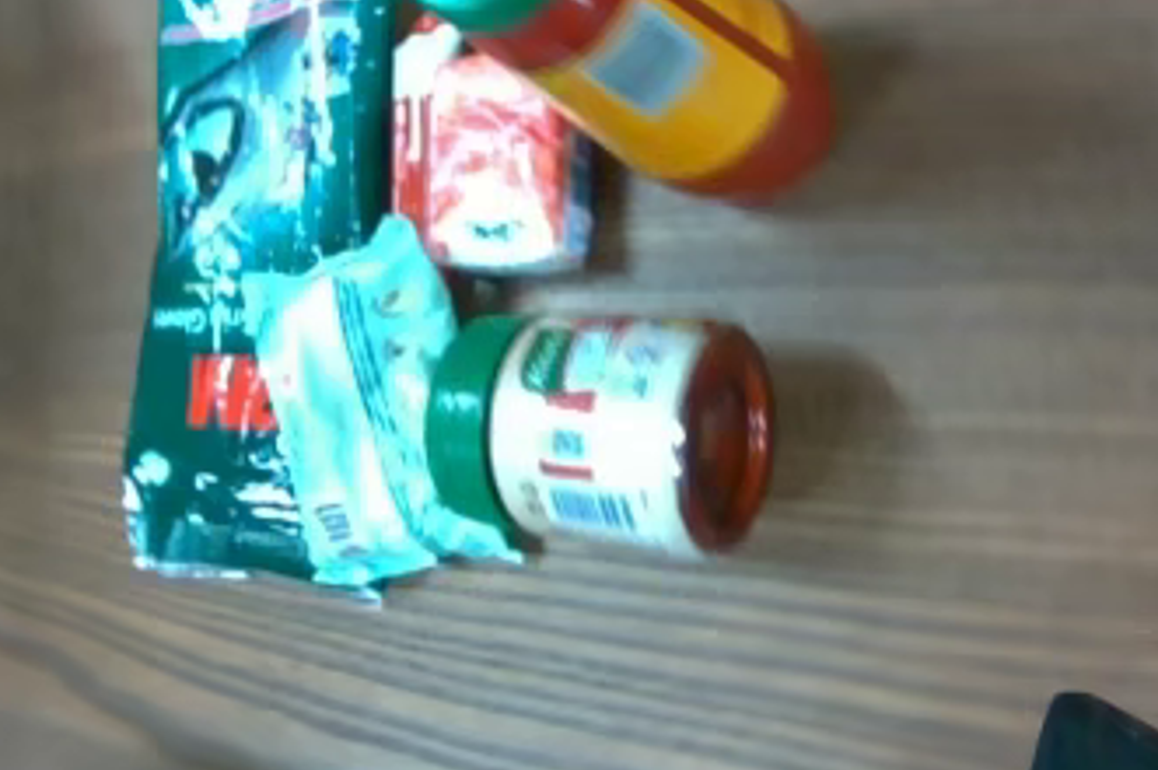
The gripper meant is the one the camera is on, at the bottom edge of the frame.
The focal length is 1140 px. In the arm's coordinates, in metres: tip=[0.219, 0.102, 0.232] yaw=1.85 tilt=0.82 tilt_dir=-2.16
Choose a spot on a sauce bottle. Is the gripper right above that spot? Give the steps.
Sauce bottle: at (659, 47)
Where the gripper would land: (1021, 590)
Error right in the picture ≈ -0.052 m
Error up in the picture ≈ 0.125 m
Picture right, in the arm's axes = (cos(yaw), sin(yaw)) = (cos(1.85), sin(1.85)) = (-0.276, 0.961)
Picture up, in the arm's axes = (-sin(yaw), cos(yaw)) = (-0.961, -0.276)
Move = error right × picture right + error up × picture up = -0.052 × (-0.276, 0.961) + 0.125 × (-0.961, -0.276) = (-0.106, -0.084) m
Target = tip + move = (0.219, 0.102) + (-0.106, -0.084) = (0.113, 0.018) m
Distance to move = √((-0.106)² + (-0.084)²) = 0.135 m
Lined up (within 0.02 m)? 0.135 ≥ 0.02, so no
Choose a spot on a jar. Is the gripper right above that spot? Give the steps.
Jar: at (599, 418)
Where the gripper would land: (1021, 590)
Error right in the picture ≈ -0.088 m
Error up in the picture ≈ 0.044 m
Picture right, in the arm's axes = (cos(yaw), sin(yaw)) = (cos(1.85), sin(1.85)) = (-0.276, 0.961)
Picture up, in the arm's axes = (-sin(yaw), cos(yaw)) = (-0.961, -0.276)
Move = error right × picture right + error up × picture up = -0.088 × (-0.276, 0.961) + 0.044 × (-0.961, -0.276) = (-0.018, -0.097) m
Target = tip + move = (0.219, 0.102) + (-0.018, -0.097) = (0.201, 0.005) m
Distance to move = √((-0.018)² + (-0.097)²) = 0.099 m
Lined up (within 0.02 m)? 0.099 ≥ 0.02, so no
